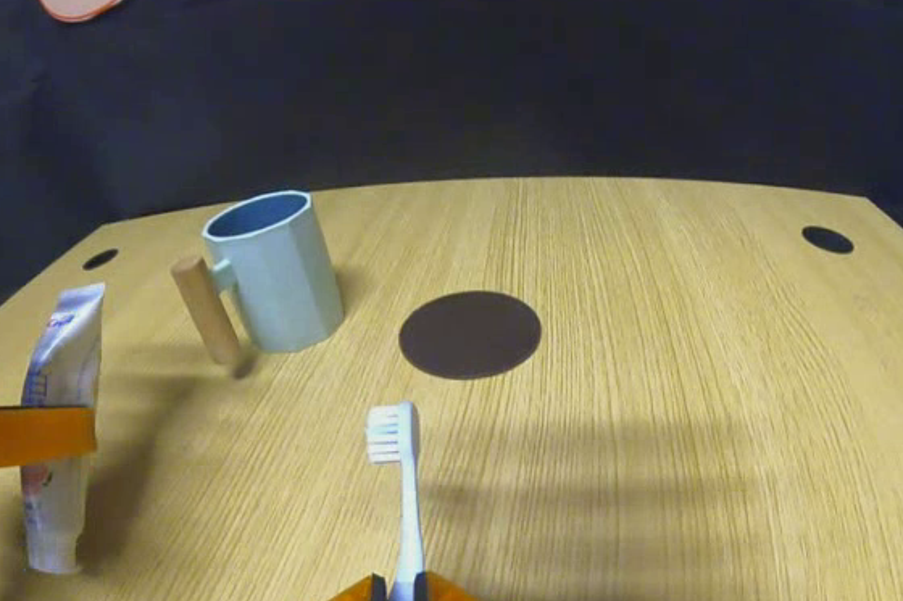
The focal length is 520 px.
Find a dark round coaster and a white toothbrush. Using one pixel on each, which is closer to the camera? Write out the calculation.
Dark round coaster: at (470, 335), depth ~ 33.0 cm
White toothbrush: at (400, 447), depth ~ 17.1 cm
Depths: 17.1 < 33.0
Closer: white toothbrush
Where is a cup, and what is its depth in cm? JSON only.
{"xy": [278, 269], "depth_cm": 31.1}
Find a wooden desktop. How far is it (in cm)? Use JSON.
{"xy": [726, 447], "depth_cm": 22.3}
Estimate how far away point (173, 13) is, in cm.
41.4
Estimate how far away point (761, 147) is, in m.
0.390
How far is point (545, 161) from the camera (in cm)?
49.7
